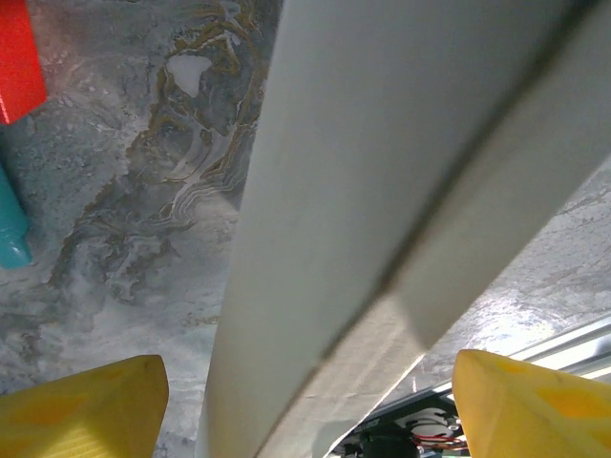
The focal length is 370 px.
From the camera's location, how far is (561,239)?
0.207 meters

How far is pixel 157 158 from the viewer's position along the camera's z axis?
0.210m

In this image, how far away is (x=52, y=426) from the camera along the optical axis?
2.45 inches

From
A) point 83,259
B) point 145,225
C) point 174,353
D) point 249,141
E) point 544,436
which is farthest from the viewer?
point 174,353

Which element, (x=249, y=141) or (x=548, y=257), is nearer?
(x=249, y=141)

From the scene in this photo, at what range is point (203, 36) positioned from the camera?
16.1 cm

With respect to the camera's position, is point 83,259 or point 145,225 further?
point 83,259

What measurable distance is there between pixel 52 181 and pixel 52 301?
6.16 inches

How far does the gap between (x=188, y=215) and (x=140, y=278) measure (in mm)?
91

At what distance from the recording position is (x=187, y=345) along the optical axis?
356 millimetres

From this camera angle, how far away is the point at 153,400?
0.087 m

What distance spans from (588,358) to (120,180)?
1.162 ft

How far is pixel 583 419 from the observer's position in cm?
6.2

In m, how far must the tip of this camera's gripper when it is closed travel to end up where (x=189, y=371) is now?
0.347

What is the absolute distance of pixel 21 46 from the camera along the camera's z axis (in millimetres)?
166

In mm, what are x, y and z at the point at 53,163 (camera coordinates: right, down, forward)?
(-153, -40, 223)

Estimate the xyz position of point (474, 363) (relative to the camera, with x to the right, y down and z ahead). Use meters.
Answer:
(0.038, 0.030, 0.083)

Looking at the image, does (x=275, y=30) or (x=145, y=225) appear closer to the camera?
(x=275, y=30)

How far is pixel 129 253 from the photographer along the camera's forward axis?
0.272 m

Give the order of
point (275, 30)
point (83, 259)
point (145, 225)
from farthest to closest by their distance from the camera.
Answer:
point (83, 259) → point (145, 225) → point (275, 30)

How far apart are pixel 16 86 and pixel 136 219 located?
0.325 ft

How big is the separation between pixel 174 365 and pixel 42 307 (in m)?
0.137

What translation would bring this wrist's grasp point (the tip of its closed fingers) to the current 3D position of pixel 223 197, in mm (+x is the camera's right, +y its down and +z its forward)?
(-50, -55, 129)

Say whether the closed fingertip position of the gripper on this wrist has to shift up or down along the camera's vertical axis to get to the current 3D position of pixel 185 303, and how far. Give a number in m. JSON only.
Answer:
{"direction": "down", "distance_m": 0.026}

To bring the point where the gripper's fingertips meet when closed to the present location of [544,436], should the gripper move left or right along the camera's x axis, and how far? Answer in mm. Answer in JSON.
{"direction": "right", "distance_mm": 38}

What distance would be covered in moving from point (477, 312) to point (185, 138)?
0.222 metres

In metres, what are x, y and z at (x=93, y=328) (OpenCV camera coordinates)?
(-0.208, 0.097, 0.360)
